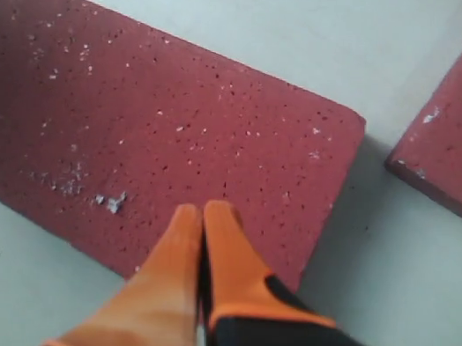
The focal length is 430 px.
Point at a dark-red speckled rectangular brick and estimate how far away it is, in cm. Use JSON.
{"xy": [66, 106], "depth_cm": 23.2}
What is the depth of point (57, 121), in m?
0.231
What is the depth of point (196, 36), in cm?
27.7
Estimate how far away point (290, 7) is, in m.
0.265
